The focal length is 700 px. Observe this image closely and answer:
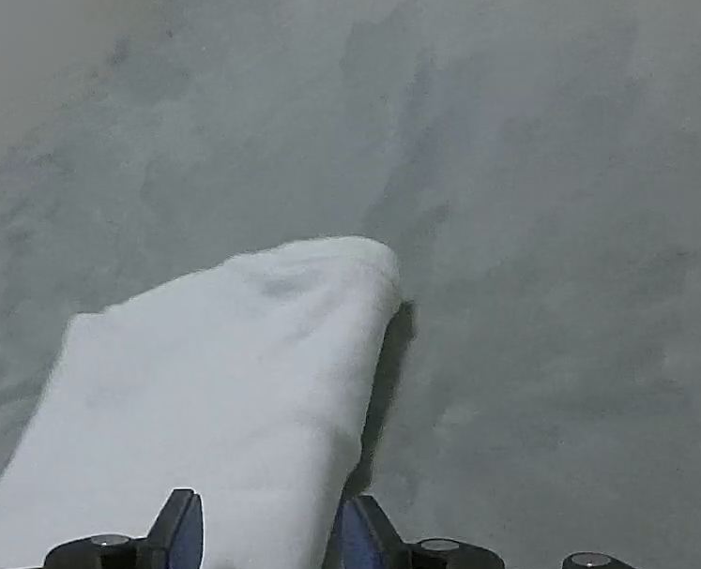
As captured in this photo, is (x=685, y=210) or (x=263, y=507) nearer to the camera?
(x=263, y=507)

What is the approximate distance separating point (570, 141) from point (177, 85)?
44.2 centimetres

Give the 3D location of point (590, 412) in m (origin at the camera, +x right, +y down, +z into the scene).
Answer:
(0.070, 0.036, 0.192)

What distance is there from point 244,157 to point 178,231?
6.6 centimetres

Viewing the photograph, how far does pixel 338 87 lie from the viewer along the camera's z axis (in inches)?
17.46

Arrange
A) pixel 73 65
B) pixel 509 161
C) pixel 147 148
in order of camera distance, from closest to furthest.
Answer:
1. pixel 509 161
2. pixel 147 148
3. pixel 73 65

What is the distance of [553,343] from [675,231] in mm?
62

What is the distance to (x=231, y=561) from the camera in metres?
0.167

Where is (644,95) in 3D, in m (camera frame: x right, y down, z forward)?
(0.133, -0.086, 0.288)

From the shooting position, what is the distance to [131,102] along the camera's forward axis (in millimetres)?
659

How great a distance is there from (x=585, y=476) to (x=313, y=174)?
0.237m

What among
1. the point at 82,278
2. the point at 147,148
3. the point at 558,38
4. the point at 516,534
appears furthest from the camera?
the point at 147,148

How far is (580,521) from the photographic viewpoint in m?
0.169

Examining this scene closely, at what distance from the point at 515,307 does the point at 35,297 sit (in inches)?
12.98

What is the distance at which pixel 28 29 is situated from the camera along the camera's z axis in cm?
161.8

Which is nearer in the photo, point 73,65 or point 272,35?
point 272,35

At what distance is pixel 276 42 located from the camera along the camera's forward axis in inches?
22.70

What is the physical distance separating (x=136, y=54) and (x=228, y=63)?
297 millimetres

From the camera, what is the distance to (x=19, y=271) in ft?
1.579

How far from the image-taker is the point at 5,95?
1.525m

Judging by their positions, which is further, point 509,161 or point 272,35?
point 272,35

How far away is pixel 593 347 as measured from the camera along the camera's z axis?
0.208 m

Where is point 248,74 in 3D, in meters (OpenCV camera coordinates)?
(-0.080, -0.173, 0.551)
